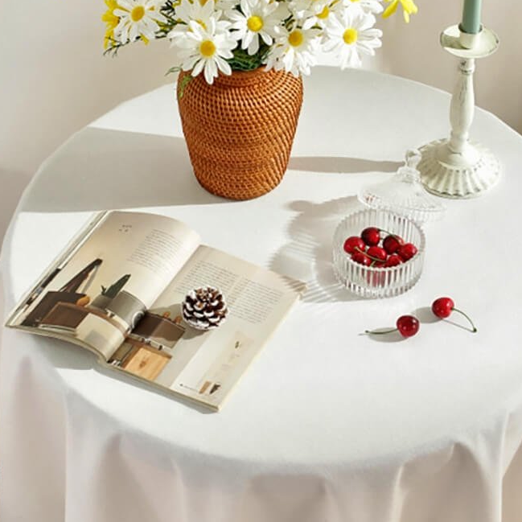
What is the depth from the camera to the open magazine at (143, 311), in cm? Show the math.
Edges: (58, 258), (265, 345)
Actual size parallel to the image plane ≈ 27.3 cm
Size in pixels = sqrt((265 - 58)^2 + (345 - 258)^2) = 225 px
Focal length ≈ 1040 px
Depth = focal length * actual size / size in pixels = 1040 * 27.3 / 225 = 126.2 cm
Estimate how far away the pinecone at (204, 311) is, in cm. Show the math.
Edges: (181, 308), (228, 308)
Actual size parallel to the image plane ≈ 5.6 cm
Size in pixels = 228 - 181 = 47 px
Depth = focal length * actual size / size in pixels = 1040 * 5.6 / 47 = 123.9 cm
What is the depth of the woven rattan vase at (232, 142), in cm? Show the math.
Edges: (239, 72), (239, 200)
Actual size parallel to the image plane ≈ 16.5 cm
Size in pixels = 200 - 72 = 128 px
Depth = focal length * actual size / size in pixels = 1040 * 16.5 / 128 = 134.1 cm
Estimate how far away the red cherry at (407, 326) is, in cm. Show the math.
Edges: (395, 326), (420, 326)
Actual size parallel to the image plane ≈ 2.9 cm
Size in pixels = 420 - 395 = 25 px
Depth = focal length * actual size / size in pixels = 1040 * 2.9 / 25 = 120.6 cm
